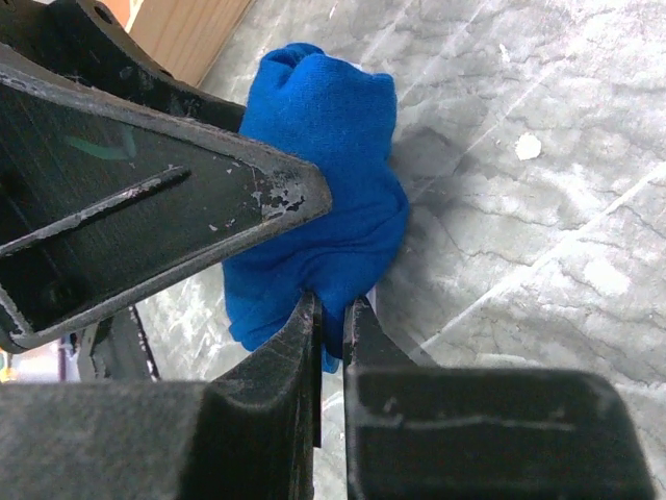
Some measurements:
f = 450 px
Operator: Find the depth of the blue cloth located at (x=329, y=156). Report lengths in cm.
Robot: 12.7
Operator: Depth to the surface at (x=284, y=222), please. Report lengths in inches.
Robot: 4.6
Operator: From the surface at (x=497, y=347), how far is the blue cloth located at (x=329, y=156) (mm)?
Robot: 70
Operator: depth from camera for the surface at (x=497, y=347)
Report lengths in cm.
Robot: 11.8
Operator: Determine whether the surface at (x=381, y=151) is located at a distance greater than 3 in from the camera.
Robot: yes
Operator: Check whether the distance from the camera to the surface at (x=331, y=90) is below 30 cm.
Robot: yes
